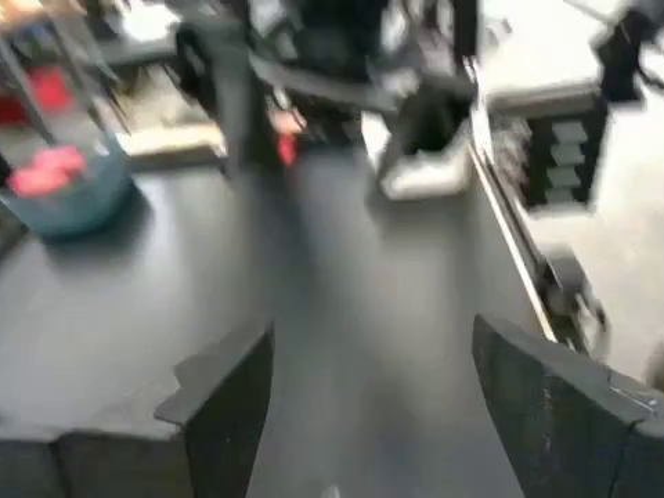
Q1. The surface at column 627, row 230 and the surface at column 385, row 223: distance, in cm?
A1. 151.0

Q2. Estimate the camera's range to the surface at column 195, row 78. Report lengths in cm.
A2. 25.6

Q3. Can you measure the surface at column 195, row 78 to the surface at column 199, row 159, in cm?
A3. 60.5

